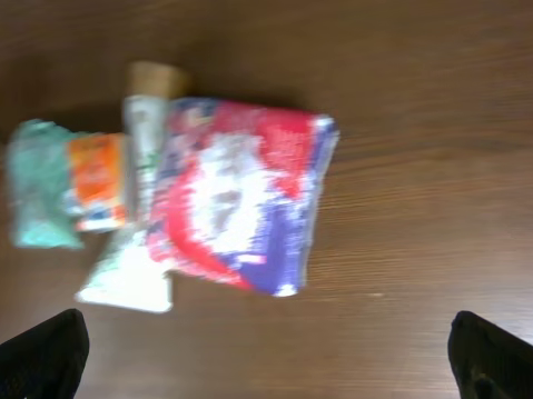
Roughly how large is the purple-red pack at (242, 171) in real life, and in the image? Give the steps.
True size ≈ 13.2 cm
Opposite edges: (217, 281), (258, 106)
Size in the image = sqrt((258 - 217)^2 + (281 - 106)^2) = 180 px
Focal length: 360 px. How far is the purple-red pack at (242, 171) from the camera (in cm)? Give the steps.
Depth = focal length * true size / size in the image = 360 * 13.2 / 180 = 26.4 cm
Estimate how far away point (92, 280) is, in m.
0.31
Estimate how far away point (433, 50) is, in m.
0.28
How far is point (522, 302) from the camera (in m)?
0.27
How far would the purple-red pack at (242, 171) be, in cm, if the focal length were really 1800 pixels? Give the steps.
Depth = focal length * true size / size in the image = 1800 * 13.2 / 180 = 132.0 cm
